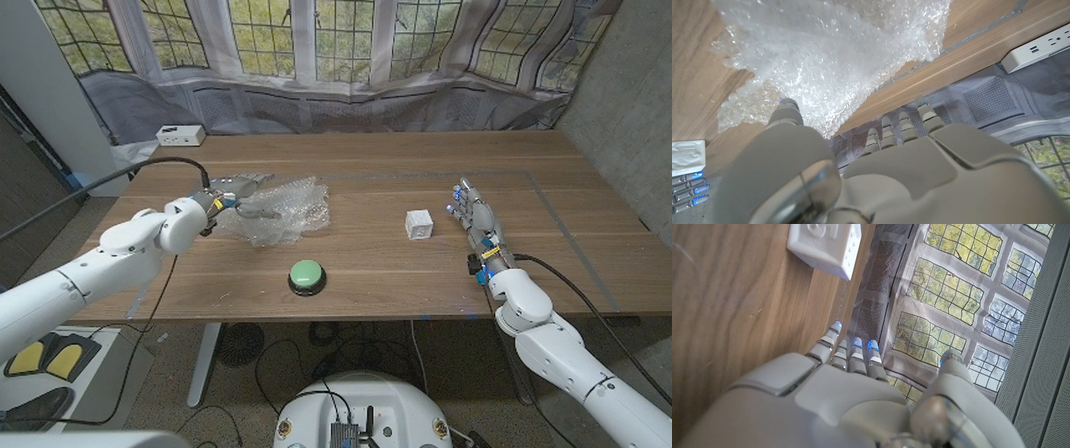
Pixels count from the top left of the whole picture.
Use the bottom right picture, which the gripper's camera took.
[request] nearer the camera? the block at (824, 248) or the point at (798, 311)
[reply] The block at (824, 248), I think.
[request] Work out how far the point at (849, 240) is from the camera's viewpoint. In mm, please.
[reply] Approximately 133 mm.
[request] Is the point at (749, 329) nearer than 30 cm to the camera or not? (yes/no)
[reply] yes
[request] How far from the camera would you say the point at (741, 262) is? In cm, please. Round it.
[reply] Depth: 9 cm.
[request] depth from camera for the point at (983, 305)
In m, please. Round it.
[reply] Around 0.64 m.
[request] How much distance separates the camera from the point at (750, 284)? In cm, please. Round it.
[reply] That's 10 cm.
